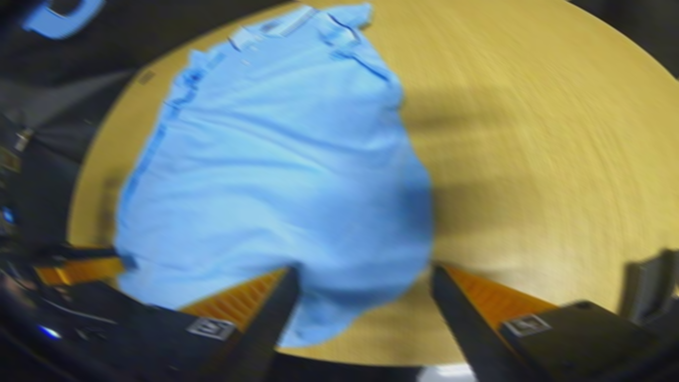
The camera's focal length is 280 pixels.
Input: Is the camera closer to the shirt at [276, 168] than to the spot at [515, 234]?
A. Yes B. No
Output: B
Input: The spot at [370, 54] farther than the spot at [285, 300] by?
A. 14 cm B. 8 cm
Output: A
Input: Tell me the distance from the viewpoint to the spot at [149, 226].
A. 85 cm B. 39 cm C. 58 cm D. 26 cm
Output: D
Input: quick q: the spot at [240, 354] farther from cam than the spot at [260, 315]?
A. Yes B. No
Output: B
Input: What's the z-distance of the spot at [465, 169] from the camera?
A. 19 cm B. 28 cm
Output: A
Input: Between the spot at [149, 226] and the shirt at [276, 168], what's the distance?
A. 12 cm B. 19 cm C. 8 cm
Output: B
